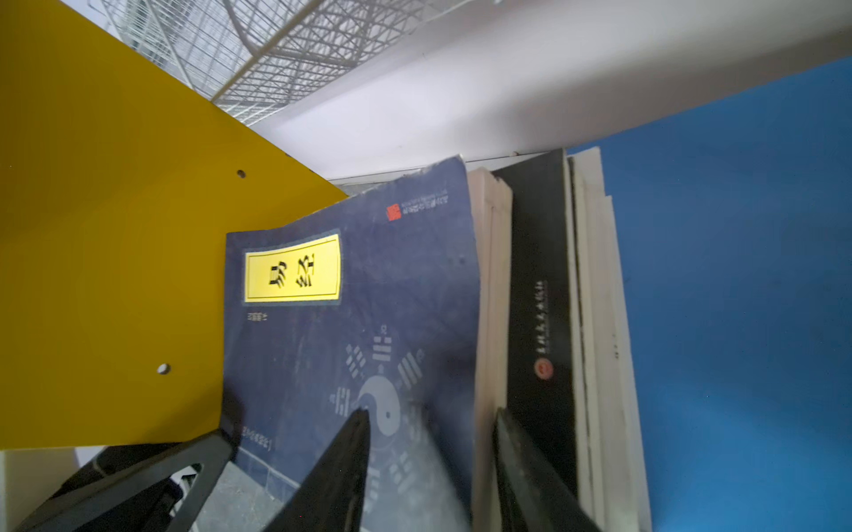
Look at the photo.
**Suppose a gust pushed the top book at (369, 300) rightward in the camera's view. Would that bring it nearer to the black book at (540, 300) side to side?**
yes

**When the black book at (540, 300) is pulled away from the top book at (369, 300), which side of the black book at (540, 300) goes first, left or right?**
right

**Measured horizontally, which side edge of the photo is a shorter distance from the blue board at (737, 231): right or left?**
right

